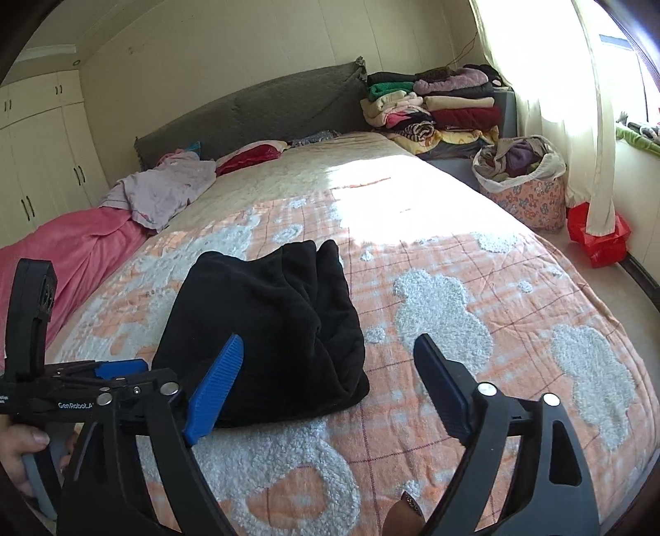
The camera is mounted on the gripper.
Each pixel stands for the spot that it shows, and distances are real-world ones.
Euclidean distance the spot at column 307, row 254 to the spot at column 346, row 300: 0.081m
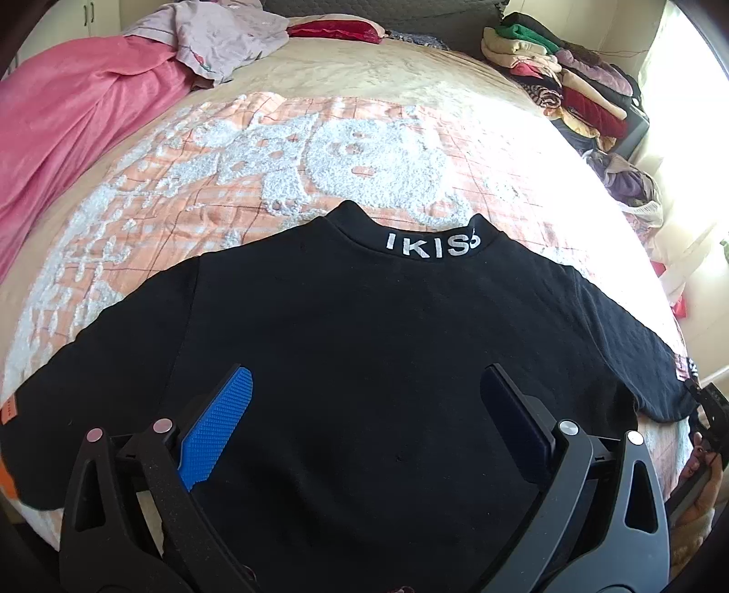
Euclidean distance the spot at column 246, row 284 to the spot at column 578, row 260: 0.376m
